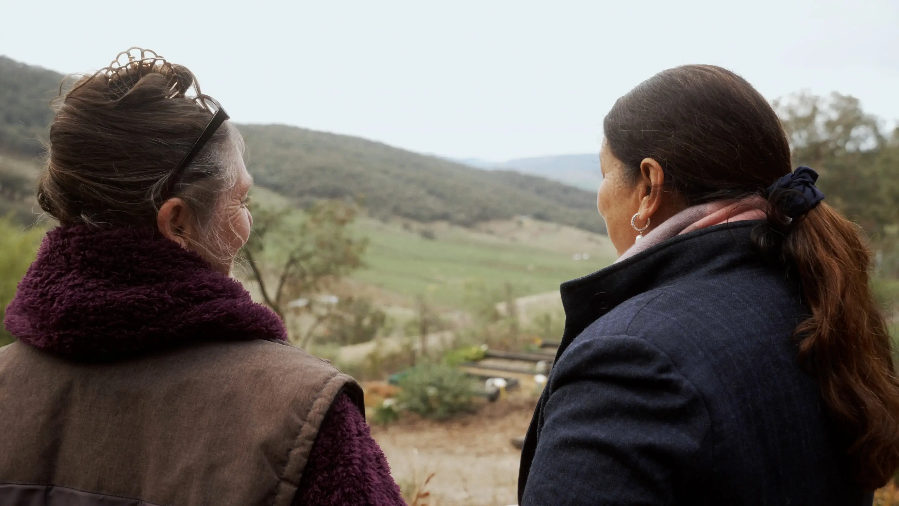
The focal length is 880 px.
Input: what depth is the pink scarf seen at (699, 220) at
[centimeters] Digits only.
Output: 92.1
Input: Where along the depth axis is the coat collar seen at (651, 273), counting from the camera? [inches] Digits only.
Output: 36.1
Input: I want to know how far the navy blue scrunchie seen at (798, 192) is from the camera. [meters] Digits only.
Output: 0.900
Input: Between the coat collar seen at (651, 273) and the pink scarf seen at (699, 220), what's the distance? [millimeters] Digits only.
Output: 76
